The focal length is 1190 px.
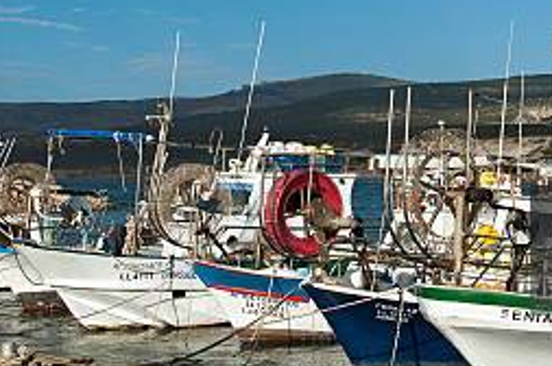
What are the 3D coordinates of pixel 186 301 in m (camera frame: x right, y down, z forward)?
(-2.27, 3.05, 31.46)

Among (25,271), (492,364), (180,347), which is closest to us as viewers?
(492,364)

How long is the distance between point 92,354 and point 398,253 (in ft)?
30.8

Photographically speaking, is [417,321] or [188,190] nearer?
[417,321]

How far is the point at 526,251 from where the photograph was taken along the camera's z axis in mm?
18972

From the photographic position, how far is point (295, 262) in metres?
28.8

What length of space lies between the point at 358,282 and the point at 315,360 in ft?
15.1

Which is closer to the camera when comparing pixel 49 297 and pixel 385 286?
pixel 385 286

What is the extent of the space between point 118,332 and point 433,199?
11.9 m

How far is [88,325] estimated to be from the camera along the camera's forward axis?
32.1m

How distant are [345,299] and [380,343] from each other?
1.70 metres

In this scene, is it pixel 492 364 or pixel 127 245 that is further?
pixel 127 245

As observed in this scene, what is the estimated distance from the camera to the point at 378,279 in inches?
999

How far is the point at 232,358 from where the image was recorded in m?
27.2

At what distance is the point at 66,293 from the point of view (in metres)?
32.1

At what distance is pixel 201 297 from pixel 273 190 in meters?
5.25

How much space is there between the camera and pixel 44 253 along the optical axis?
104ft

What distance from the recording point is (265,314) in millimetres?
25693

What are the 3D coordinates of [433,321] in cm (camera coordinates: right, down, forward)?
(240, 212, 1825)

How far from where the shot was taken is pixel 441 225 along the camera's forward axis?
27620 millimetres

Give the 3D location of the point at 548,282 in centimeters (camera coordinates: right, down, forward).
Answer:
(425, 156, 1841)

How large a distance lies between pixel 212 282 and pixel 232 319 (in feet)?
3.25

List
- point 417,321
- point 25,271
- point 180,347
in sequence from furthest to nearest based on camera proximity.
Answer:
1. point 25,271
2. point 180,347
3. point 417,321
